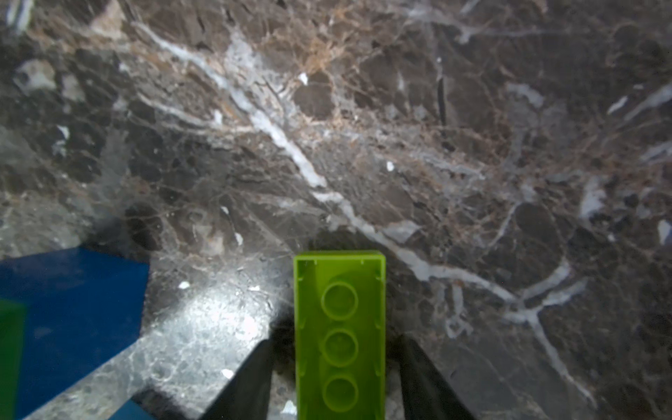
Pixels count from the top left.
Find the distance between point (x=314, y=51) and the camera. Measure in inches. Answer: 3.6 in
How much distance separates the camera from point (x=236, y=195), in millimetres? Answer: 96 mm
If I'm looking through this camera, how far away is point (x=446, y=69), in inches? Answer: 3.6 in
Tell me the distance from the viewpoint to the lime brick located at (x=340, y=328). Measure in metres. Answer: 0.085 m
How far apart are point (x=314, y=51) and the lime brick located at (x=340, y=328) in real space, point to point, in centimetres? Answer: 9.8 cm
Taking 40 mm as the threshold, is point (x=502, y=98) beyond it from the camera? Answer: yes
